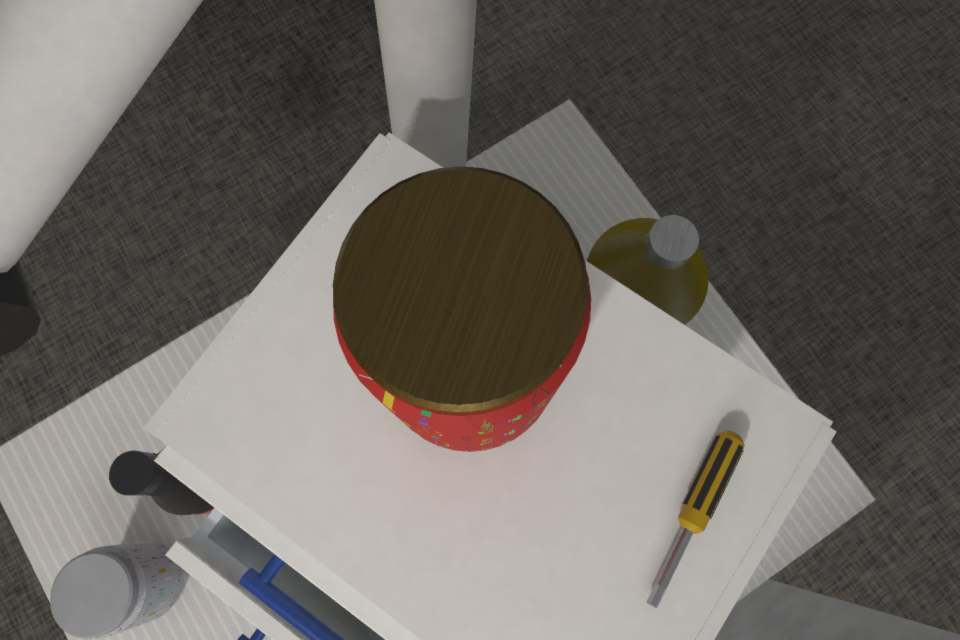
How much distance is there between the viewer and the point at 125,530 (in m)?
0.713

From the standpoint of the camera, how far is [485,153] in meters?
0.803

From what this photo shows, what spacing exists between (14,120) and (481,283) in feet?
0.671

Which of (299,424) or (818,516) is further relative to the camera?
(818,516)

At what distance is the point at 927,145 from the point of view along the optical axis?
1.507 meters

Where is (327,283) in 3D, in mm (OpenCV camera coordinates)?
(-81, -19, 393)

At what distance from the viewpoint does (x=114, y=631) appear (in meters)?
0.611

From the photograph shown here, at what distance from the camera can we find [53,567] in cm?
70.5

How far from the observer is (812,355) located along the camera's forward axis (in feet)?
4.615

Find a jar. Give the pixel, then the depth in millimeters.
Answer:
[115,589], 602 millimeters

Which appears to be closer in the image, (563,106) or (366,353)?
(366,353)

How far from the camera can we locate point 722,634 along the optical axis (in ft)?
3.764

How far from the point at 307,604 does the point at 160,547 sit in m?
0.250

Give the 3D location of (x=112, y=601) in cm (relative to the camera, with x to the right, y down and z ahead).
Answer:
(-30.0, 23.0, 60.0)

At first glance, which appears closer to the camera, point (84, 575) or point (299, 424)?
point (299, 424)

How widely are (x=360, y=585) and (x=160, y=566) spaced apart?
389mm

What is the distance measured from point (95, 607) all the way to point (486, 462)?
0.423m

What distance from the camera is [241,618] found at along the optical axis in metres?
0.693
